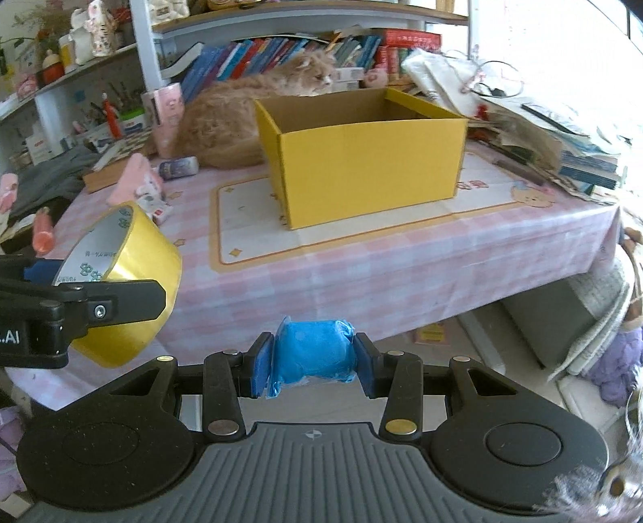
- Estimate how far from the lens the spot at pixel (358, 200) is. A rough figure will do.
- 34cm
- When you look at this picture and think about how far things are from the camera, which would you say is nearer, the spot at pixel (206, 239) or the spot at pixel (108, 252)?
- The spot at pixel (108, 252)
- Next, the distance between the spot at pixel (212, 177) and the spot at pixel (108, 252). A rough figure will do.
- 34cm
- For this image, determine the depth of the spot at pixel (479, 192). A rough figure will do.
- 41cm
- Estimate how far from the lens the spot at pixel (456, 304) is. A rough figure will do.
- 42cm
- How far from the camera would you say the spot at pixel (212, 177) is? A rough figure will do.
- 47cm
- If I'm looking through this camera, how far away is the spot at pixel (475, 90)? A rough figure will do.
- 60cm
